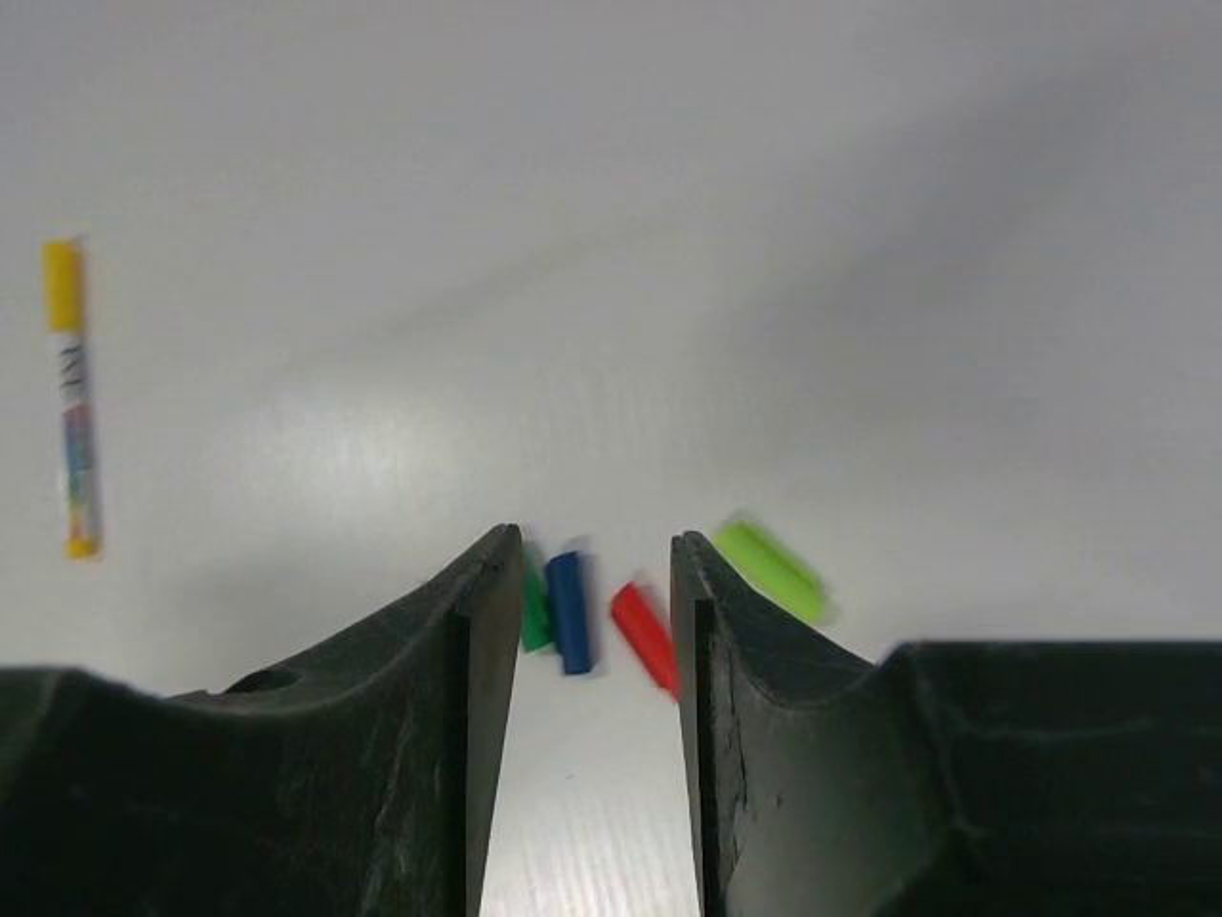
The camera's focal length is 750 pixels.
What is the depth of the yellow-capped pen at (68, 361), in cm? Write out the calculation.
Actual span ≈ 14.3 cm
Edges: (59, 241), (84, 557)
Span in pixels = √((84 − 59)² + (557 − 241)²) = 317 px
Depth = focal length × actual span ÷ span in pixels = 750 × 14.3 ÷ 317 = 33.8 cm
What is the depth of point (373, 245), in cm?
30.0
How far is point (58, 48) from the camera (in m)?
0.353
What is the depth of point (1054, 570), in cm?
22.9
